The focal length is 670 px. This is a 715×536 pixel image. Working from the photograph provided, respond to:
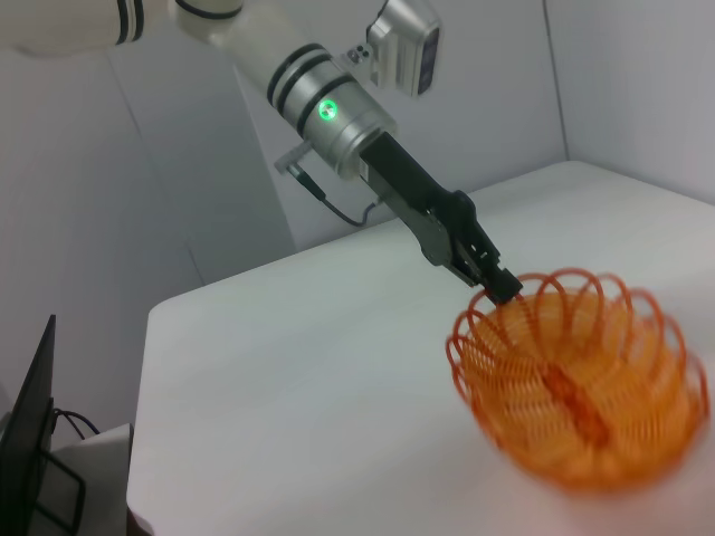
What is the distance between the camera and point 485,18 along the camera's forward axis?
857mm

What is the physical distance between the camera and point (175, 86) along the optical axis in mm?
1167

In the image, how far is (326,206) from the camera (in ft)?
2.825

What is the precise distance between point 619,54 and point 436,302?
0.363 meters

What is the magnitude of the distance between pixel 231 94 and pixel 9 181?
0.408m

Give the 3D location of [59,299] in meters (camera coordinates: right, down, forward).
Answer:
(-0.564, 0.056, 1.262)

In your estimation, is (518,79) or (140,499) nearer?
(140,499)

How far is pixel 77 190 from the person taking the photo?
3.927 ft

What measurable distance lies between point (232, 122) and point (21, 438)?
0.653m

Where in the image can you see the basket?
[581, 385]

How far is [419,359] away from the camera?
571 mm

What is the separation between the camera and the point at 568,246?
2.259 feet

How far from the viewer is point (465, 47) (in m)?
0.863

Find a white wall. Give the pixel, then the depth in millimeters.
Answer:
[225, 190], 1246 millimeters

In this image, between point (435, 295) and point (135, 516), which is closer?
point (135, 516)

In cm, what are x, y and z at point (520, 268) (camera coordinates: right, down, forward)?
(15.4, -0.1, 67.1)

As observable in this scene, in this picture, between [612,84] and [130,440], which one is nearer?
[612,84]

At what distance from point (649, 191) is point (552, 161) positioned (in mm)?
206

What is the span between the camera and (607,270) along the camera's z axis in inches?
24.42
